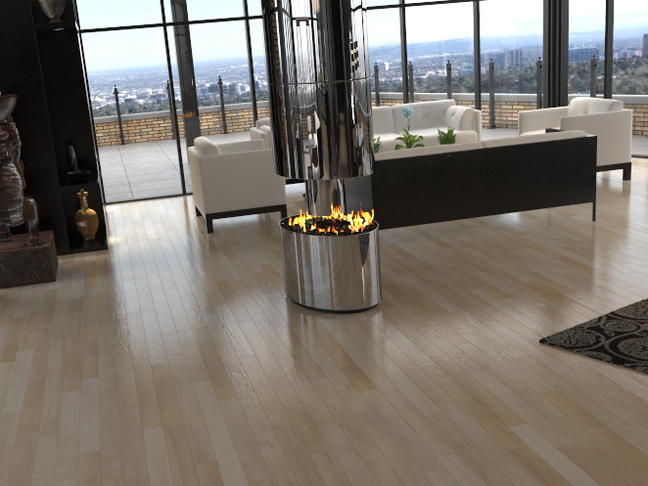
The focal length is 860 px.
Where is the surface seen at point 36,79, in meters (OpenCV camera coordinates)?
(-2.52, -1.43, 7.60)

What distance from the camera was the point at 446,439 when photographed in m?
3.82

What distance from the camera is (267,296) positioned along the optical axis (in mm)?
6174

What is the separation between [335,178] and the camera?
17.8ft

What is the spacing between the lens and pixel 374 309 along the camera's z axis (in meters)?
5.72

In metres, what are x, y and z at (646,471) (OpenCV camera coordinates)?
(1.28, 0.91, 3.43)

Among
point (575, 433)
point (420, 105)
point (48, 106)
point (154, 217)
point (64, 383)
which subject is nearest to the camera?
point (575, 433)

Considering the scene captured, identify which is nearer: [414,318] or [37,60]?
[414,318]

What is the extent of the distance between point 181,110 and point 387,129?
2538mm

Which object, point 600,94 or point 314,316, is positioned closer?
point 314,316

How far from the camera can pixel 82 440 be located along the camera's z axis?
4.05 meters

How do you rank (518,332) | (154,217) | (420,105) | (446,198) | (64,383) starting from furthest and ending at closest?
1. (420,105)
2. (154,217)
3. (446,198)
4. (518,332)
5. (64,383)

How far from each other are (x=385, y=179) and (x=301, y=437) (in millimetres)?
3566

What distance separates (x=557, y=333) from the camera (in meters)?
4.99

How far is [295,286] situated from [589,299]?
192 centimetres

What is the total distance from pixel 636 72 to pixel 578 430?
7.95m

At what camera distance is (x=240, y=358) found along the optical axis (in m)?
4.99

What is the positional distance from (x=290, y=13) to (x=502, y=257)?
8.60 ft

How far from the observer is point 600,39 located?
1106 centimetres

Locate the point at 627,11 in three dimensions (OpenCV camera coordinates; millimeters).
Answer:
(3631, -2763, 10692)

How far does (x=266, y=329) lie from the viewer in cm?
548

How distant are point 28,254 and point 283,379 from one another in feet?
10.6

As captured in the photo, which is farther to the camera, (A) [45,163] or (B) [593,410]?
(A) [45,163]
